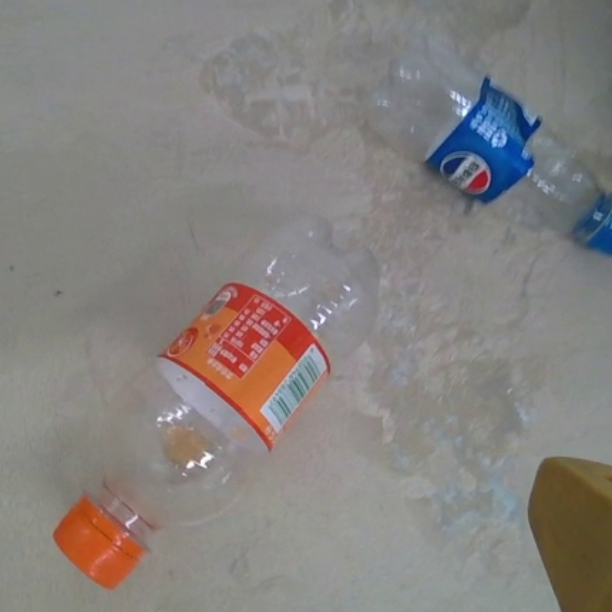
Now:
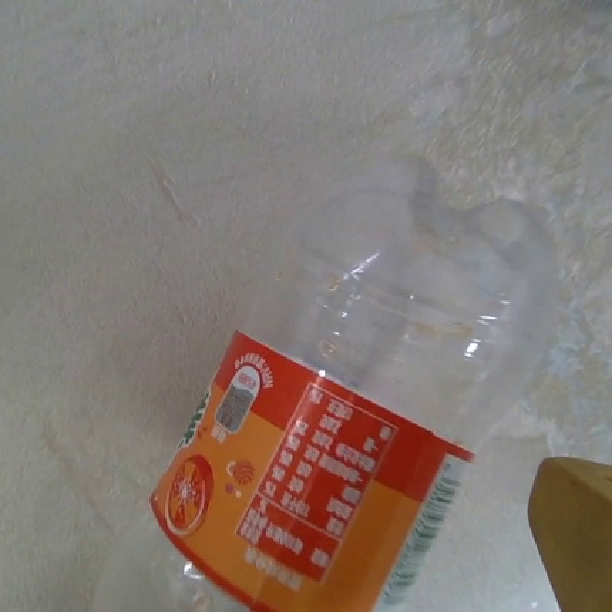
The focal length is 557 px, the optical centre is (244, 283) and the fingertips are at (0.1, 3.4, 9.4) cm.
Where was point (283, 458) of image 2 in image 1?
[235, 323]
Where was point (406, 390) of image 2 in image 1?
[298, 305]
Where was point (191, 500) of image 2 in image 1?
[184, 343]
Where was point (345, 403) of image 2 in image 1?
[269, 303]
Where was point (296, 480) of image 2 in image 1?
[239, 332]
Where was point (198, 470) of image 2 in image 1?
[190, 332]
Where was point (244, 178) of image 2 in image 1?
[237, 237]
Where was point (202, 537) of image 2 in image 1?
[187, 355]
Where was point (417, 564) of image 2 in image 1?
[289, 399]
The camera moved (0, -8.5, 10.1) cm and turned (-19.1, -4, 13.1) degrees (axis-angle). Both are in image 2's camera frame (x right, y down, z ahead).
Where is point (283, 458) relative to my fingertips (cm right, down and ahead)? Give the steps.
In image 1: (235, 323)
Lens distortion: small
Without the rotation = (235, 323) rotated by (19.1, 4, -13.1) degrees = (262, 132)
Shift in y = 132 - 458 = -326 px
Pixels from centre = 132 - 283 = -151 px
Depth = (focal length * move down - pixels from centre * move ahead) / shift = (557 * (-8.5) - (-151) * 10.1) / (-326) = (-4734.5 - (-1525.1)) / (-326) = -3209.4 / (-326) = 9.8 cm
Right of the camera = (x - centre x) * depth / focal length = (283 - 244) * 9.8 / 557 = 0.7 cm
Down from the camera = (y - centre y) * depth / focal length = (458 - 283) * 9.8 / 557 = 3.1 cm
From the fingertips = (right, down, depth) - fingertips = (0.7, 3.1, 9.8) - (0.1, 3.4, 9.4) = (0.6, -0.3, 0.4) cm
Between the fingers? maybe
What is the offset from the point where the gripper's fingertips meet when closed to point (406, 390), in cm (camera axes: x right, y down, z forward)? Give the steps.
In image 1: (298, 305)
Lens distortion: small
Without the rotation = (298, 305) rotated by (19.1, 4, -13.1) degrees = (323, 97)
Shift in y = 97 - 390 = -293 px
Pixels from centre = 97 - 283 = -186 px
Depth = (focal length * move down - pixels from centre * move ahead) / shift = (557 * (-8.5) - (-186) * 10.1) / (-293) = (-4734.5 - (-1878.6)) / (-293) = -2855.9 / (-293) = 9.7 cm
Right of the camera = (x - centre x) * depth / focal length = (406 - 244) * 9.7 / 557 = 2.8 cm
Down from the camera = (y - centre y) * depth / focal length = (390 - 283) * 9.7 / 557 = 1.9 cm
From the fingertips = (right, down, depth) - fingertips = (2.8, 1.9, 9.7) - (0.1, 3.4, 9.4) = (2.7, -1.5, 0.3) cm
Between the fingers? maybe
